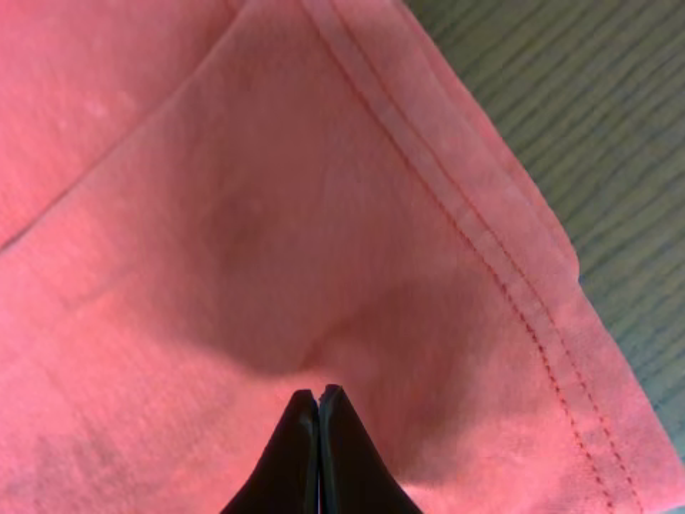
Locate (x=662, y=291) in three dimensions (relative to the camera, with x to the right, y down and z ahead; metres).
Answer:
(0.080, 0.009, 0.120)

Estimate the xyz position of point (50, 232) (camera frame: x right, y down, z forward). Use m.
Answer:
(-0.086, -0.007, 0.131)

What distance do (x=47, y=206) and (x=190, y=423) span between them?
0.076 metres

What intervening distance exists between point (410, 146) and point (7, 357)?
0.136 meters

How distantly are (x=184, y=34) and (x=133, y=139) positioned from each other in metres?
0.032

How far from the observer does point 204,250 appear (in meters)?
0.128

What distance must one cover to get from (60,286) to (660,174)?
16.5cm

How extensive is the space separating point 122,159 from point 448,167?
0.090 metres

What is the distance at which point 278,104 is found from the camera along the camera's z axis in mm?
123

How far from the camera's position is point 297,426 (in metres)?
0.076

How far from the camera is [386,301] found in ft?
0.413

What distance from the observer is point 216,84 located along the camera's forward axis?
4.86 inches

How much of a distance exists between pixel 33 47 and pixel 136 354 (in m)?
0.093

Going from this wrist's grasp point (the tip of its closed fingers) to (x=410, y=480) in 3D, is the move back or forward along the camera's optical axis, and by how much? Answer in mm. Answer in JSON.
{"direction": "forward", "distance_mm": 34}

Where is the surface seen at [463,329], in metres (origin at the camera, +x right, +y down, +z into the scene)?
(0.032, 0.019, 0.124)

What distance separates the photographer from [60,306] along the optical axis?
133mm

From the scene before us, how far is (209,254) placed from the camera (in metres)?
0.128

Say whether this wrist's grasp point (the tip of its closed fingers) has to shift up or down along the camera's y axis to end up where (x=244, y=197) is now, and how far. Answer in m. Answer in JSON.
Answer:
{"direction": "up", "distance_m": 0.051}

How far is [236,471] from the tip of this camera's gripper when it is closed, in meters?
0.054

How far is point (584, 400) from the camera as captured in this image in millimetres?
123

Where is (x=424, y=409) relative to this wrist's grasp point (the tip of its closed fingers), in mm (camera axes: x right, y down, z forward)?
(28, 7, 32)

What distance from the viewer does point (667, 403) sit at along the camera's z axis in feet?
0.401
